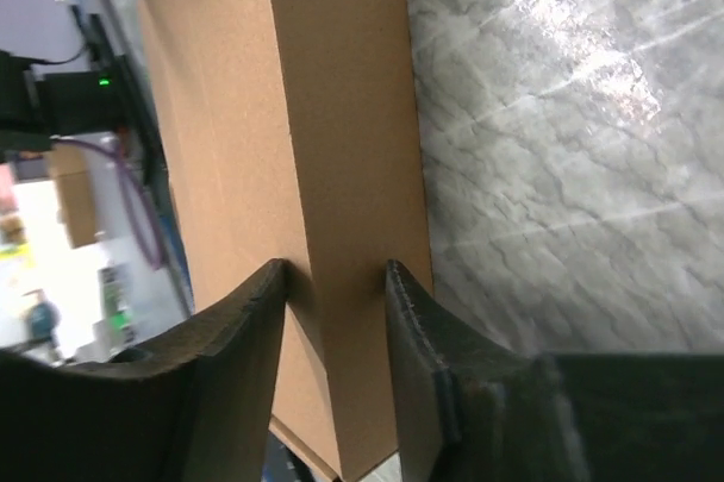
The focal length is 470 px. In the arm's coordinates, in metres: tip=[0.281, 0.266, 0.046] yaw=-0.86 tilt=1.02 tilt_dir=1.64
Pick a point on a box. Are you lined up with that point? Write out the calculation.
Box: at (275, 30)
Where the gripper would land, going straight down: (415, 244)
Error right in the picture: about 0.000 m
Error up in the picture: about 0.072 m
Picture right, in the arm's axes = (cos(yaw), sin(yaw)) = (cos(-0.86), sin(-0.86)) = (0.652, -0.758)
Picture up, in the arm's axes = (-sin(yaw), cos(yaw)) = (0.758, 0.652)
Move = error right * picture right + error up * picture up = 0.000 * (0.652, -0.758) + 0.072 * (0.758, 0.652) = (0.055, 0.047) m
New position = tip + move = (0.281, 0.266) + (0.055, 0.047) = (0.336, 0.313) m
Distance to move = sqrt(0.055^2 + 0.047^2) = 0.072 m
Lined up (within 0.02 m)? 0.072 >= 0.02, so no
